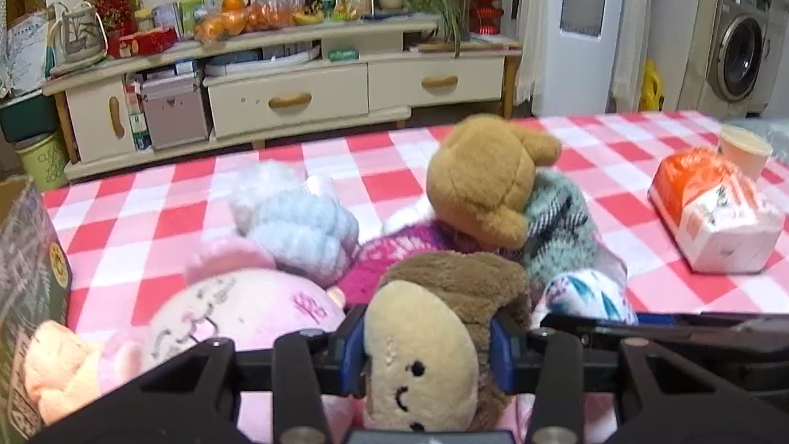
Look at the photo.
The box at column 172, row 101 would fall on which page of a book spread, left or right, if the image is printed mirrored?
Answer:
right
Would a computed width ratio of the box at column 172, row 101 over the tan-and-brown plush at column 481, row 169 above one be a mistake?
Answer:
no
Suppose a drawer is sized exactly for the box at column 172, row 101. Could the tan-and-brown plush go in it?
Answer:
yes
